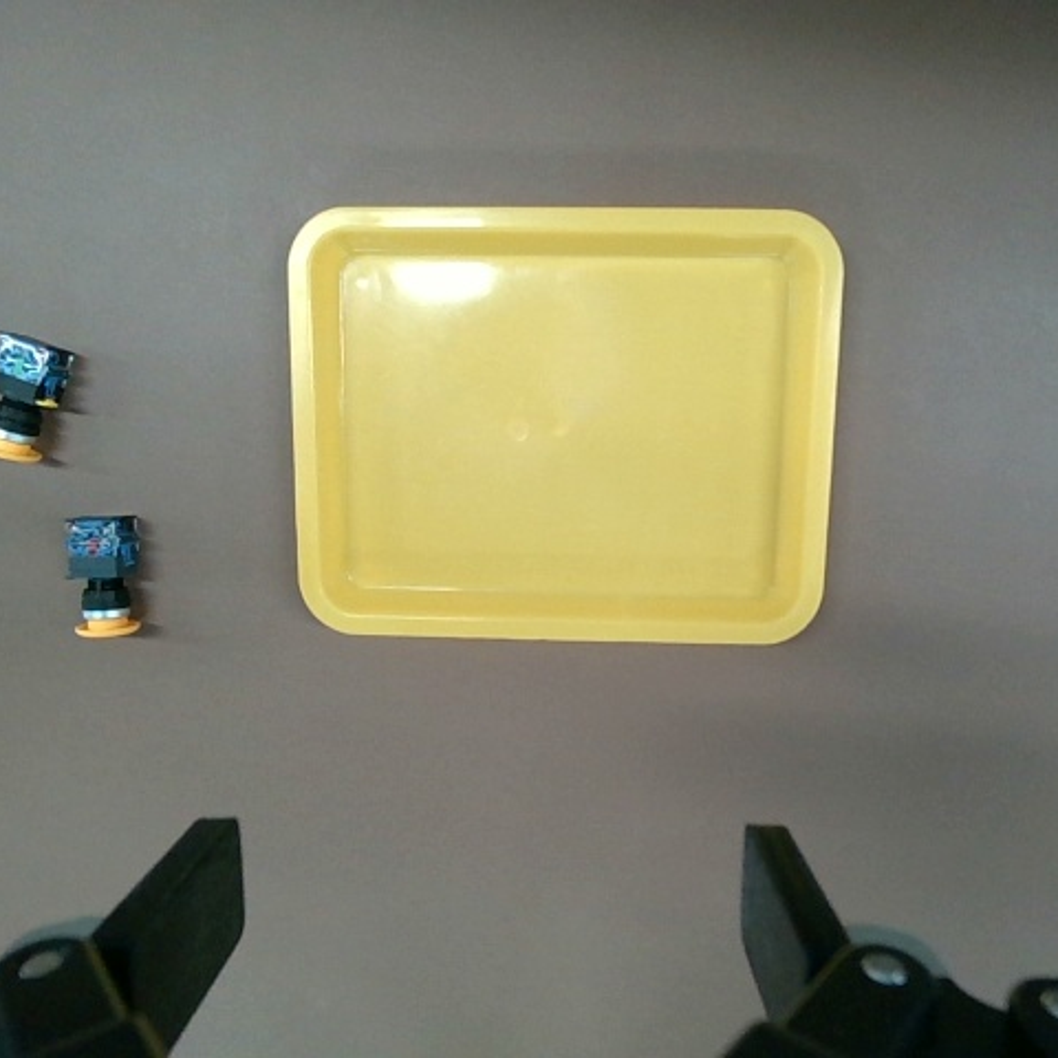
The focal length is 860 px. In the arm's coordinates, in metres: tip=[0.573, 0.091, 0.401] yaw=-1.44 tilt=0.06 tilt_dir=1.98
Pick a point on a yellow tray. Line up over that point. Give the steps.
Yellow tray: pixel (563, 413)
Where the gripper would land: (567, 542)
Offset right in the image ≈ -0.001 m
Offset up in the image ≈ 0.085 m
Image right, in the arm's axes = (cos(yaw), sin(yaw)) = (cos(-1.44), sin(-1.44)) = (0.130, -0.991)
Image up, in the arm's axes = (-sin(yaw), cos(yaw)) = (0.991, 0.130)
Move = offset right × image right + offset up × image up = -0.001 × (0.130, -0.991) + 0.085 × (0.991, 0.130) = (0.084, 0.012) m
Goal = tip + move = (0.573, 0.091) + (0.084, 0.012) = (0.657, 0.103) m
Length of the move = √(0.084² + 0.012²) = 0.085 m
Lined up already (within 0.02 m)? 0.085 ≥ 0.02, so no
